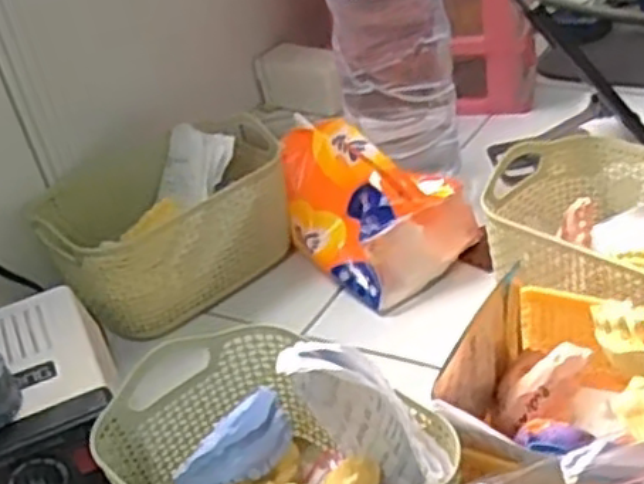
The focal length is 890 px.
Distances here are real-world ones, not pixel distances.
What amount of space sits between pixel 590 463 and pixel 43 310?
319 millimetres

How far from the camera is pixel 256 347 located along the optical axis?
19.19 inches

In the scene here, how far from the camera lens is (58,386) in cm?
45.9

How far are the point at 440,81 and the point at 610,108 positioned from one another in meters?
0.147

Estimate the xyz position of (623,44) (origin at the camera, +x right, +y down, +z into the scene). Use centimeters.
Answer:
(29.6, -19.1, 87.5)

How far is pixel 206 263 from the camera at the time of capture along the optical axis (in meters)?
0.620

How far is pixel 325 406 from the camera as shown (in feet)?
1.499

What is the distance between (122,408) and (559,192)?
1.039ft

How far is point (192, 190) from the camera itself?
640mm

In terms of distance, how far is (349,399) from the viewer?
0.435m

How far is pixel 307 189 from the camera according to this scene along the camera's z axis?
0.657m

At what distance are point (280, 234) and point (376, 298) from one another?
10.0 centimetres

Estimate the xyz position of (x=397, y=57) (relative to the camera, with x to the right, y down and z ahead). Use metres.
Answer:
(0.054, -0.127, 0.634)

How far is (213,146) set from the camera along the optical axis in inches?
25.11

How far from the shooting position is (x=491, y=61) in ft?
2.565

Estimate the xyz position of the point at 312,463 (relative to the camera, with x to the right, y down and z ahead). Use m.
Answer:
(-0.005, 0.120, 0.472)
